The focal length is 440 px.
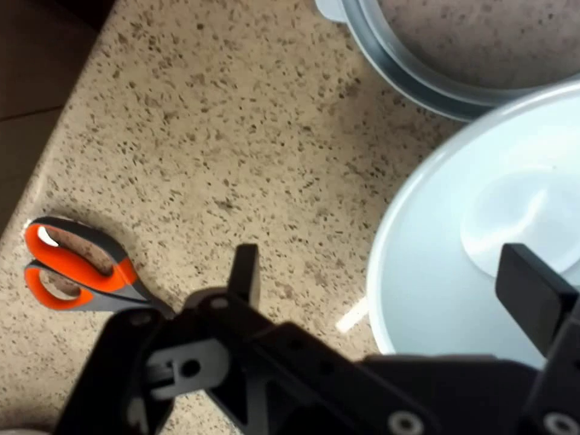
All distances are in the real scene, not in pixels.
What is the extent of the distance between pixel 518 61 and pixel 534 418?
212 millimetres

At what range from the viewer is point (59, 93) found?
716 millimetres

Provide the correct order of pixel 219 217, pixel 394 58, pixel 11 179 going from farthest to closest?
pixel 11 179, pixel 219 217, pixel 394 58

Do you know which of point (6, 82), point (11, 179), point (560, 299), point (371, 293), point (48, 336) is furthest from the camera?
point (6, 82)

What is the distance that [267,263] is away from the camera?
0.299m

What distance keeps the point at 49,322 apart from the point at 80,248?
79 millimetres

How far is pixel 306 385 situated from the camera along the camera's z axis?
0.265 feet

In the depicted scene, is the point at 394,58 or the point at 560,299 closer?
the point at 560,299

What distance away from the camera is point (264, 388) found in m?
0.096

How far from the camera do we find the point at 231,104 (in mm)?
265

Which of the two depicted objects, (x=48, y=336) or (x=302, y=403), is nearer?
(x=302, y=403)

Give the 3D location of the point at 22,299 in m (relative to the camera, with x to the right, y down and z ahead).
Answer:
(-0.208, 0.064, 0.349)

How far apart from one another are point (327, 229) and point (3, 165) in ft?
1.409

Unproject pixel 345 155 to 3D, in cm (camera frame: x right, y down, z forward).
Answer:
(3.3, -3.7, 26.4)

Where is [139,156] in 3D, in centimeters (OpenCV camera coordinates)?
(-9.7, -4.0, 28.8)

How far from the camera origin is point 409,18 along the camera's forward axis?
9.09 inches

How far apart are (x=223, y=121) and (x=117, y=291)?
144 millimetres

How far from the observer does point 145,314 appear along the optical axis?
110 millimetres

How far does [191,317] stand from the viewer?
11.5cm

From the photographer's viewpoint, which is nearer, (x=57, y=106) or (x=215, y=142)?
(x=215, y=142)

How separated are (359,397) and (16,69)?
796 millimetres

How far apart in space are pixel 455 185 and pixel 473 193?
0.018 m

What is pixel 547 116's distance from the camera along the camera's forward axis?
0.648 feet
